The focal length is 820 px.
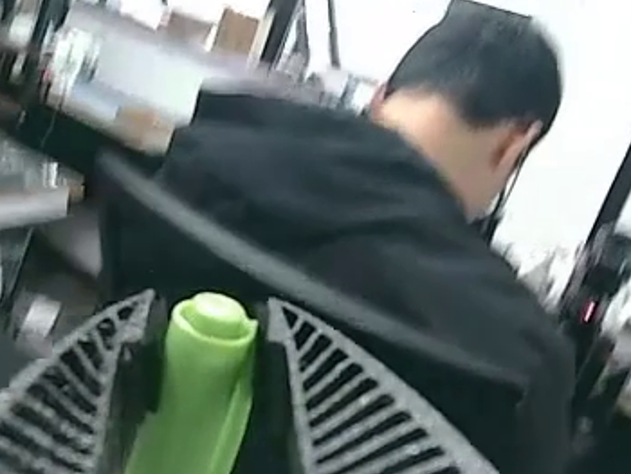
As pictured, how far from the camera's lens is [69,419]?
9.6 cm

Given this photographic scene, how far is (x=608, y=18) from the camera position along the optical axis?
202.0 cm

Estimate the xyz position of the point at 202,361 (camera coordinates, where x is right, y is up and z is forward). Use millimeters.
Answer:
(-17, -19, 125)

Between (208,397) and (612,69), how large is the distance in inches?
80.94

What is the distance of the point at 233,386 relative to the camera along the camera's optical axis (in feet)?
0.423

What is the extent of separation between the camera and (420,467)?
0.093 metres

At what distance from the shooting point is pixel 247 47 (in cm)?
225.8

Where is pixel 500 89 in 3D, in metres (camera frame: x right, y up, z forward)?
(0.171, 0.138, 0.767)

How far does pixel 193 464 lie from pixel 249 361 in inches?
0.78

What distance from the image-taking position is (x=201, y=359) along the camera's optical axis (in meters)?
0.125

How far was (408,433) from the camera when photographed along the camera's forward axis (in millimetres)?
97

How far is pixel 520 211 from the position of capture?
2.061m

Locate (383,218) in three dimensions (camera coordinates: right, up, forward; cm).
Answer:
(5.2, 1.4, 64.0)

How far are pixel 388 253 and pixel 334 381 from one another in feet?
1.728

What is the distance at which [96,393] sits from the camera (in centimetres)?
10.1
